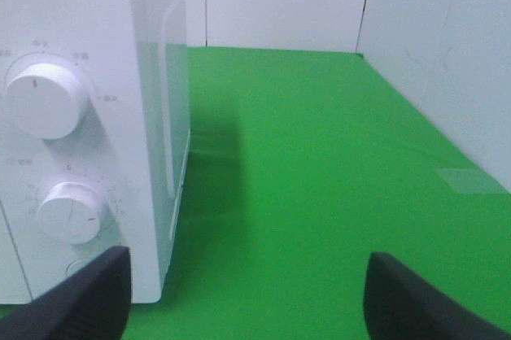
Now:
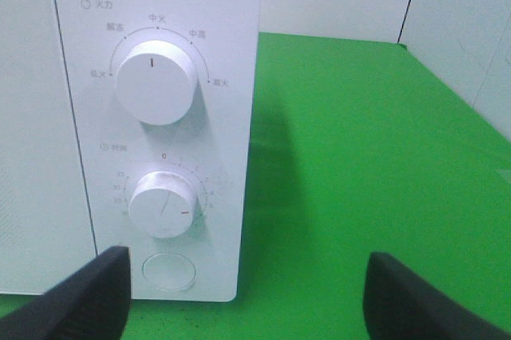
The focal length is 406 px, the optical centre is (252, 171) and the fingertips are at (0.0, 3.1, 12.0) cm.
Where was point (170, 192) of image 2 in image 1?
[73, 200]
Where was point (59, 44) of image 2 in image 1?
out of view
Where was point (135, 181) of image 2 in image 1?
[45, 192]
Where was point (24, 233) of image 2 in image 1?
out of view
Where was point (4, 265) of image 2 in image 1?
out of view
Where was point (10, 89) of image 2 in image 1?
out of view
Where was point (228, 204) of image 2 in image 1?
[138, 210]
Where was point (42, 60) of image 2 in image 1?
out of view
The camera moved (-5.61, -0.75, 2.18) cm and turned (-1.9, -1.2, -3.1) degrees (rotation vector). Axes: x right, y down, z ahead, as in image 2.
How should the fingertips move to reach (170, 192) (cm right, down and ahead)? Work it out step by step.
In image 1: (73, 200)
Lens distortion: small
With the camera's turn undone = (73, 200) rotated by (1.9, 1.2, 3.1) degrees = (82, 177)
Disparity in x = 82 - 170 = -88 px
Pixels from centre = 82 - 252 = -170 px
Depth = (focal length · move right - pixels from centre · move ahead) / disparity = (406 · (-5.61) - (-170) · 2.18) / (-88) = (-2277.66 - (-370.6)) / (-88) = -1907.06 / (-88) = 21.7 cm
Right of the camera = (x - centre x) · depth / focal length = (170 - 252) · 21.7 / 406 = -4.4 cm
Down from the camera = (y - centre y) · depth / focal length = (192 - 171) · 21.7 / 406 = 1.1 cm
From the fingertips = (right, down, depth) - fingertips = (-4.4, 1.1, 21.7) - (0.0, 3.1, 12.0) = (-4.4, -2.0, 9.7) cm
Is that point where the fingertips would close? no
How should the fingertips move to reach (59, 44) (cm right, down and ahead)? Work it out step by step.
In image 1: out of view, so can't triangulate
Estimated depth ≈ 19.9 cm
Right of the camera ≈ -9.3 cm
Down from the camera ≈ -6.1 cm
From the fingertips = (right, down, depth) - fingertips = (-9.3, -6.1, 19.9) - (0.0, 3.1, 12.0) = (-9.3, -9.2, 7.9) cm
Is that point where the fingertips would close? no
